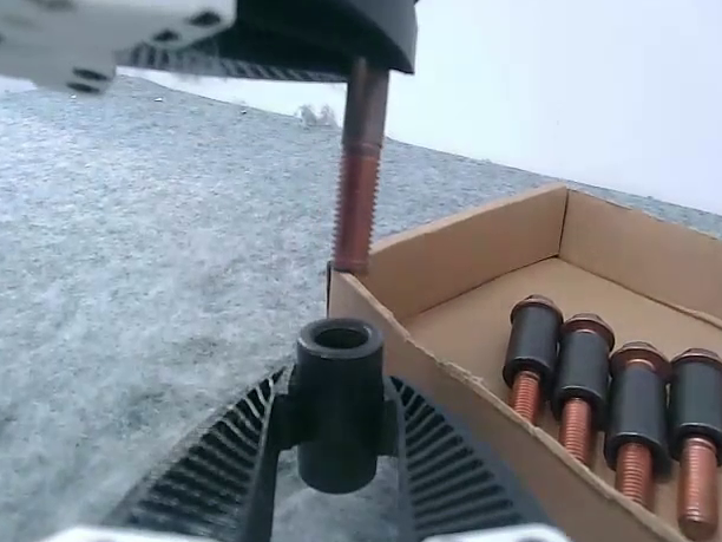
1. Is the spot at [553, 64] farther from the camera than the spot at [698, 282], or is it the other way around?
the spot at [553, 64]
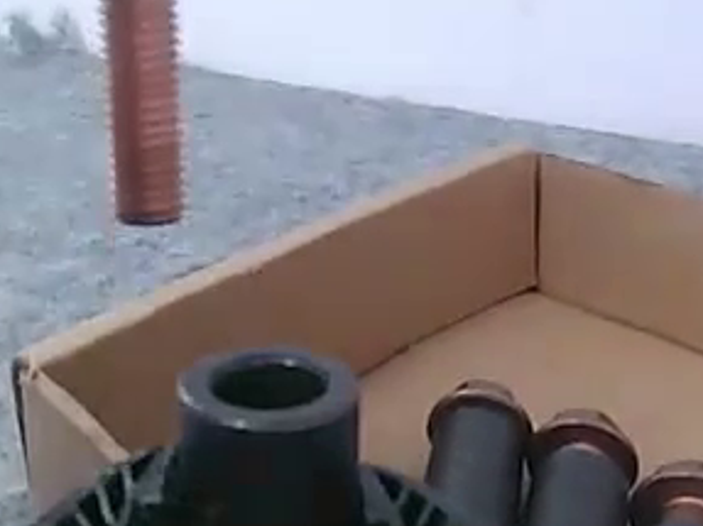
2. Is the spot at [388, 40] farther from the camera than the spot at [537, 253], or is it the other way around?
the spot at [388, 40]
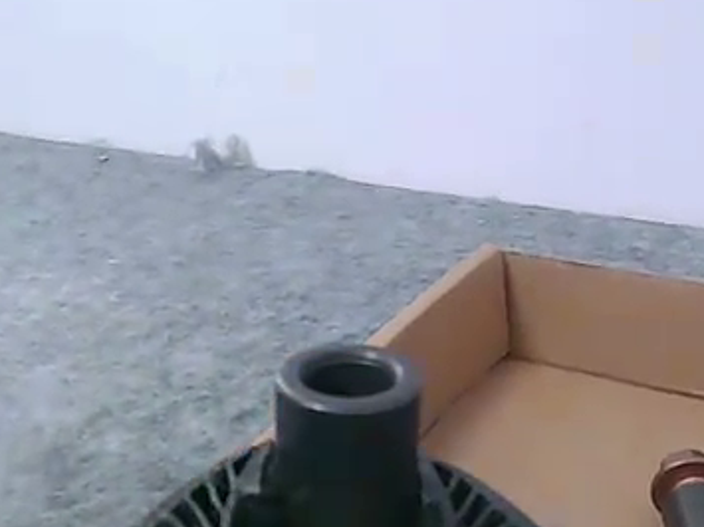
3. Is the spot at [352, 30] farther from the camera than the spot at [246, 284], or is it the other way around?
the spot at [352, 30]
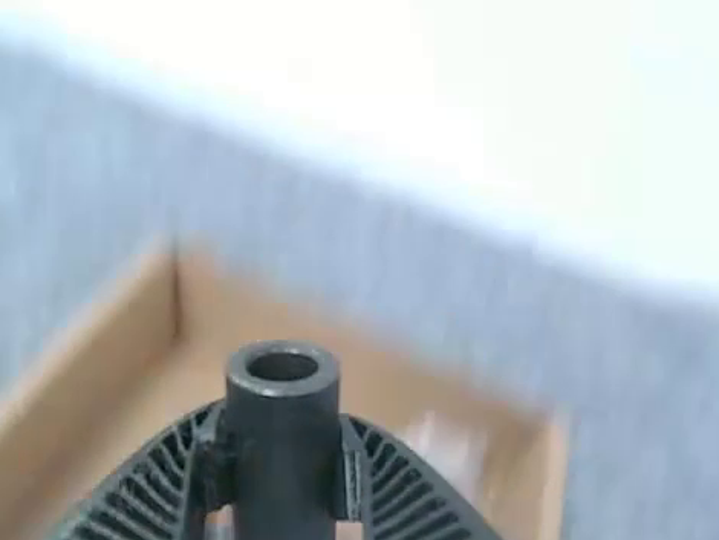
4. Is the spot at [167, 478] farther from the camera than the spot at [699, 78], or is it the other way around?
the spot at [699, 78]
